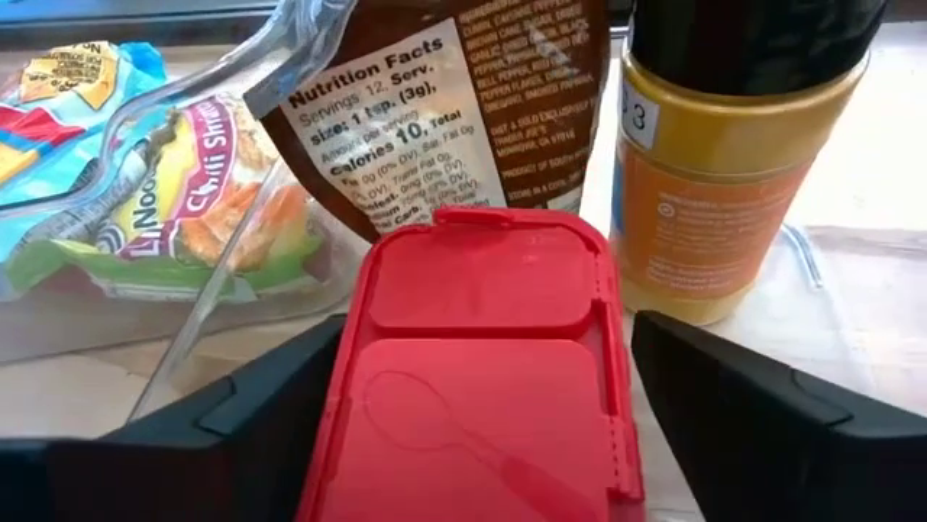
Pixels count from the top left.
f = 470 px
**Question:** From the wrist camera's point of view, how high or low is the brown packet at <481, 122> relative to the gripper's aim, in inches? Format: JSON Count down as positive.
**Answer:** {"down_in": -1.9}

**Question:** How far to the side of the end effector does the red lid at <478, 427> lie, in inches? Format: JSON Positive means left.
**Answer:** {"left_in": 0.3}

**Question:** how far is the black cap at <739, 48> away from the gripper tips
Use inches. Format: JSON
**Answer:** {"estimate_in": 2.9}

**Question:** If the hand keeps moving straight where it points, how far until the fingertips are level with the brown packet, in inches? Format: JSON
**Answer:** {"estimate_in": 0.4}

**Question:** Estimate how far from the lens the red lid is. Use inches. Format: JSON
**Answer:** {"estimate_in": 2.6}

